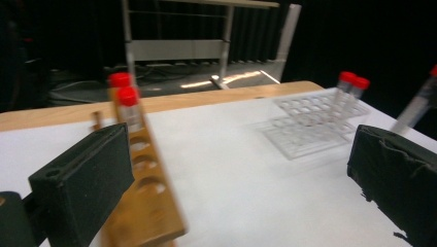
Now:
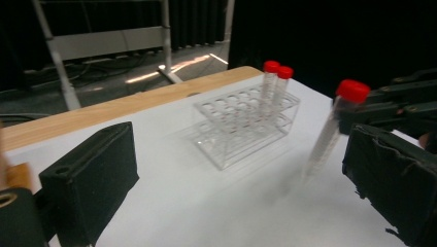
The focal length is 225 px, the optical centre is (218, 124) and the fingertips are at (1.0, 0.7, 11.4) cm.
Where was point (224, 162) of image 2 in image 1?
[295, 153]
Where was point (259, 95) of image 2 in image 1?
[330, 101]
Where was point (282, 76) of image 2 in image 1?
[358, 86]
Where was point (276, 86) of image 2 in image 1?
[349, 96]
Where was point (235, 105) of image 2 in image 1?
[309, 106]
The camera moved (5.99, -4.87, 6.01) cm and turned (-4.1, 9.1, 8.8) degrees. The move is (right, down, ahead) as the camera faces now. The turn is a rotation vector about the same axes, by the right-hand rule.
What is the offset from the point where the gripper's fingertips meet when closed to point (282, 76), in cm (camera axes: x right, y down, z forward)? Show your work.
Same point in image 1: (358, 86)
Lens distortion: small, but the shift is too small to rely on once the turn is undone
Depth by eye ≈ 31.4 cm
Right of the camera = (x - centre x) * depth / focal length = (282 - 218) * 31.4 / 225 = 8.9 cm
Down from the camera = (y - centre y) * depth / focal length = (76 - 124) * 31.4 / 225 = -6.7 cm
Offset = (right, down, depth) - fingertips = (8.9, -6.7, 31.4) - (1.0, 0.7, 11.4) = (7.9, -7.4, 20.0) cm
Between the fingers? no
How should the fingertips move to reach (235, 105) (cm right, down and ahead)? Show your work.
Same point in image 1: (309, 106)
Lens distortion: small
With the camera's turn undone = (309, 106) rotated by (4.1, -9.1, -8.8) degrees = (266, 80)
Parallax in x = 266 - 235 = 31 px
Pixels from centre = 266 - 218 = 48 px
Depth = (focal length * move right - pixels from centre * move ahead) / parallax = (225 * 5.99 - 48 * 6.01) / 31 = (1347.75 - 288.48) / 31 = 1059.27 / 31 = 34.2 cm
Right of the camera = (x - centre x) * depth / focal length = (235 - 218) * 34.2 / 225 = 2.6 cm
Down from the camera = (y - centre y) * depth / focal length = (105 - 124) * 34.2 / 225 = -2.9 cm
Offset = (right, down, depth) - fingertips = (2.6, -2.9, 34.2) - (1.0, 0.7, 11.4) = (1.6, -3.6, 22.8) cm
Between the fingers? no
